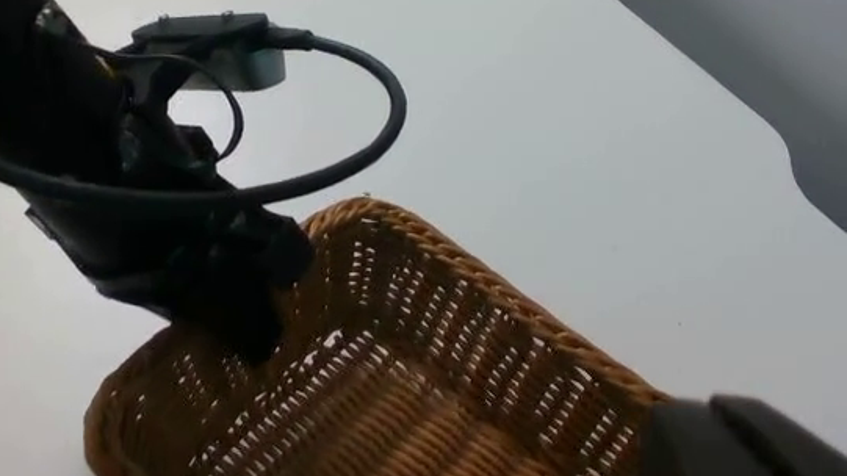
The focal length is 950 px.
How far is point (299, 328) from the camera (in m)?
0.502
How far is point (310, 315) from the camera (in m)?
0.507
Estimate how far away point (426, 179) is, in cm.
59.3
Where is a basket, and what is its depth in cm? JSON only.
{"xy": [428, 415], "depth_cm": 48.3}
